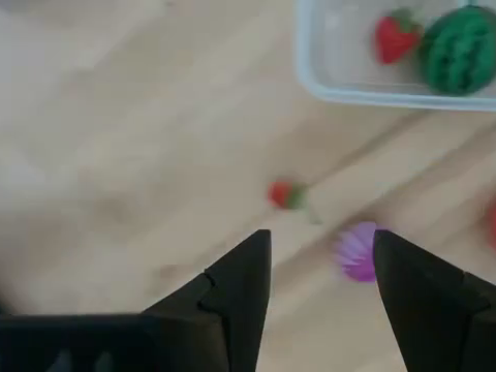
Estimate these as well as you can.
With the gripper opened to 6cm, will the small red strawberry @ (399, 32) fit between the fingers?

Yes

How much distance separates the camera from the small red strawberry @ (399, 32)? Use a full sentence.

The small red strawberry @ (399, 32) has a depth from the camera of 25cm.

